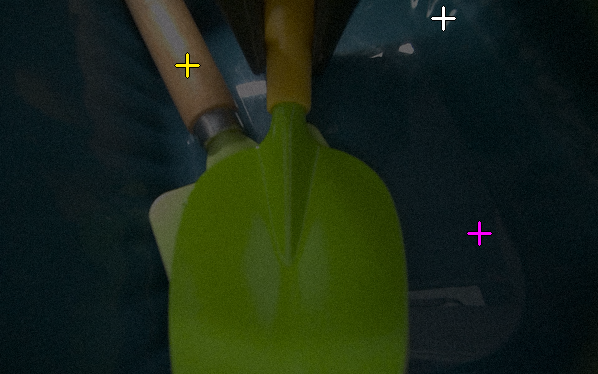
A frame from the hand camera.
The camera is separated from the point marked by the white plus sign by 81 millimetres.
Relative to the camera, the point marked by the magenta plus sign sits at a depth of 64 millimetres.
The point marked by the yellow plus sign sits 81 millimetres from the camera.
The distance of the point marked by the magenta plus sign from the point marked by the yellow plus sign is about 115 millimetres.
